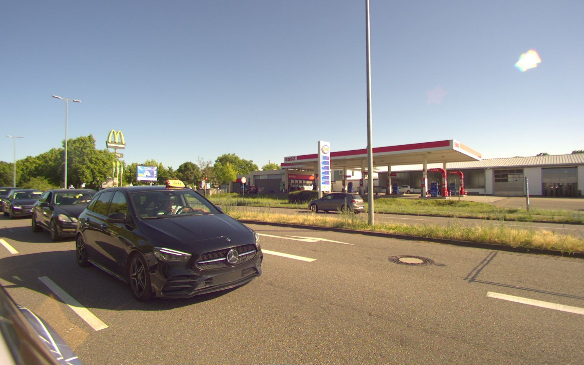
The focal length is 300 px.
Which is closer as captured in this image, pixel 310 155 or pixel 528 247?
pixel 528 247

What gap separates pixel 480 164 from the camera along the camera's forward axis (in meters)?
52.4

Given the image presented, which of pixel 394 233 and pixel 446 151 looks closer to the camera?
pixel 394 233

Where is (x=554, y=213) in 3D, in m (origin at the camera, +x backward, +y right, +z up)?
(-19.08, 16.79, -1.97)

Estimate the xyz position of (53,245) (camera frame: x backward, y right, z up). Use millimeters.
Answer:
(-8236, -6361, -1684)

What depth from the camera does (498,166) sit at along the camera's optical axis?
47205mm

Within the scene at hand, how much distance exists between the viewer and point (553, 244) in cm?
654

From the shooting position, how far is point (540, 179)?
44180 mm

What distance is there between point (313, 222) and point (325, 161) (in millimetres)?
21544

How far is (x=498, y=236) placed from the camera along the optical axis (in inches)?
289

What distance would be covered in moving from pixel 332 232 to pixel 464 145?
104 ft

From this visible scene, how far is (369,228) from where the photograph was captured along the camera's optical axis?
9471mm

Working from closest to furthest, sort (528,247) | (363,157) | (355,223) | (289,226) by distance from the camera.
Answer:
(528,247), (355,223), (289,226), (363,157)

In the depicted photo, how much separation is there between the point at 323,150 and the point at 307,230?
22073mm

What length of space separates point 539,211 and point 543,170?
32150 mm

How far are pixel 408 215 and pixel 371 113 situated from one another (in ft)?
42.6

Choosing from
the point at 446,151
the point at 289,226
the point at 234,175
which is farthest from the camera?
the point at 234,175

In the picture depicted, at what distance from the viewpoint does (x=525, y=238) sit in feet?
23.1

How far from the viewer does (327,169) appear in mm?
32123

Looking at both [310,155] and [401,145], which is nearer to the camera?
[401,145]

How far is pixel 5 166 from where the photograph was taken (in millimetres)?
54293

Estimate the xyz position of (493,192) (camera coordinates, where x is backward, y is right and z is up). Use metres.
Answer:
(-47.99, 32.59, -1.66)

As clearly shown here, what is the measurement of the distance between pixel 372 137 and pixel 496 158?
2293 inches
